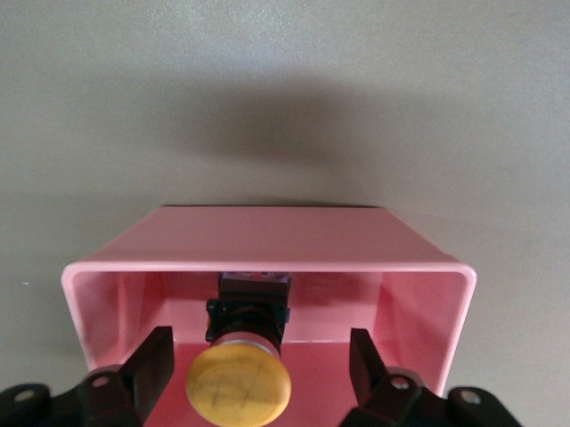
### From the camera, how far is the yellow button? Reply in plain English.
In camera coordinates, the yellow button has a depth of 12.0 centimetres.

